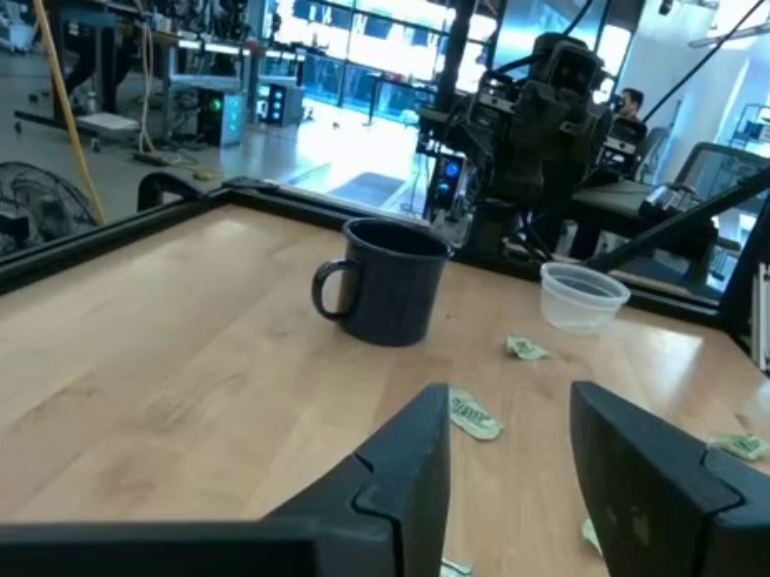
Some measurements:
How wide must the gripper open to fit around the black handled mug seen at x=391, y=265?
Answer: 10.1cm
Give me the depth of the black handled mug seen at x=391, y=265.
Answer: 46.0cm
